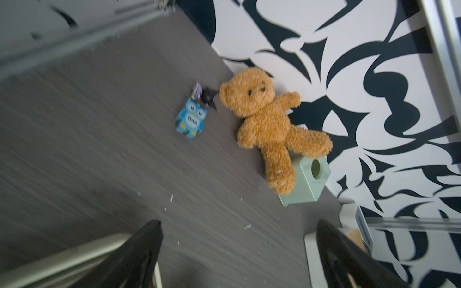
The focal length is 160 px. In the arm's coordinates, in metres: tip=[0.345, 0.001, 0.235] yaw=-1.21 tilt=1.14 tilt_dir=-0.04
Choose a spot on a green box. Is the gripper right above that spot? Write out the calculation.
Green box: pixel (308, 184)
Spot straight below the gripper: (141, 234)
Offset right in the image ≈ 0.331 m
Offset up in the image ≈ 0.104 m
Image right, in the arm's axes = (cos(yaw), sin(yaw)) = (cos(-1.21), sin(-1.21)) = (0.353, -0.936)
Image up, in the arm's axes = (-sin(yaw), cos(yaw)) = (0.936, 0.353)
Move = offset right × image right + offset up × image up = 0.331 × (0.353, -0.936) + 0.104 × (0.936, 0.353) = (0.214, -0.273) m
Target = tip + move = (0.345, 0.001) + (0.214, -0.273) = (0.559, -0.272) m
Distance to move = √(0.214² + (-0.273)²) = 0.347 m
Lined up (within 0.02 m)? 0.347 ≥ 0.02, so no
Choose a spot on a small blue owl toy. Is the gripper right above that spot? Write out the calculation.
Small blue owl toy: pixel (190, 120)
Spot straight below the gripper: (141, 234)
Offset right in the image ≈ 0.032 m
Offset up in the image ≈ 0.187 m
Image right, in the arm's axes = (cos(yaw), sin(yaw)) = (cos(-1.21), sin(-1.21)) = (0.353, -0.936)
Image up, in the arm's axes = (-sin(yaw), cos(yaw)) = (0.936, 0.353)
Move = offset right × image right + offset up × image up = 0.032 × (0.353, -0.936) + 0.187 × (0.936, 0.353) = (0.186, 0.036) m
Target = tip + move = (0.345, 0.001) + (0.186, 0.036) = (0.531, 0.037) m
Distance to move = √(0.186² + 0.036²) = 0.189 m
Lined up (within 0.02 m)? 0.189 ≥ 0.02, so no
